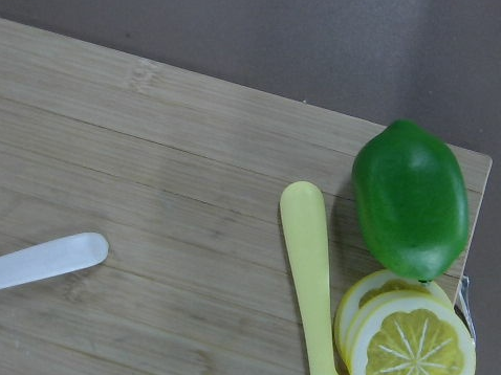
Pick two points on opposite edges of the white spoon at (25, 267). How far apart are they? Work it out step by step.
Physical size ~ 1.6 cm
Opposite edges: (20, 250), (29, 282)
Size in pixels = sqrt((29 - 20)**2 + (282 - 250)**2) = 33 px
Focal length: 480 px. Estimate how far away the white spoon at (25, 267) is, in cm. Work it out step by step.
Distance from the camera = focal length * physical size / size in pixels = 480 * 1.6 / 33 = 23.3 cm
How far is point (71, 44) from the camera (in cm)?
26.0
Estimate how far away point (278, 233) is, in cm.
25.0
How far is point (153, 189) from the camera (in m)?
0.253
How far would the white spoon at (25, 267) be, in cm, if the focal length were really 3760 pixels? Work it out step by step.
Distance from the camera = focal length * physical size / size in pixels = 3760 * 1.6 / 33 = 182.3 cm
